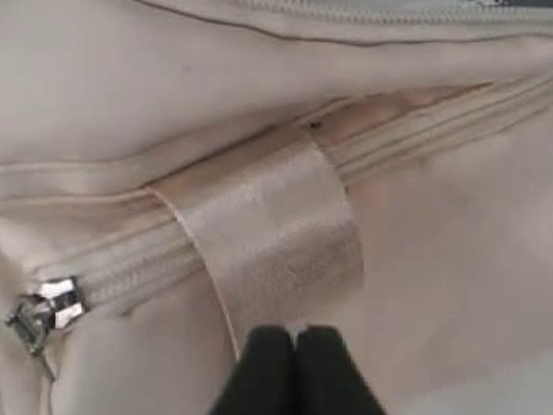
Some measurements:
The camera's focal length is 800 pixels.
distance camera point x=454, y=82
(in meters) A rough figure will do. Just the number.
0.18
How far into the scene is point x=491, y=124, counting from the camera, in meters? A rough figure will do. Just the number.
0.21
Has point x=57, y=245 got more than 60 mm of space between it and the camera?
yep
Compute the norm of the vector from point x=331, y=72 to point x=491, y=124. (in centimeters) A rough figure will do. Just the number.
7
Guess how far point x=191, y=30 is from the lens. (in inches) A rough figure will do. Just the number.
6
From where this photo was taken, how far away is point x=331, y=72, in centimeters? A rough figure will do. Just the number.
16
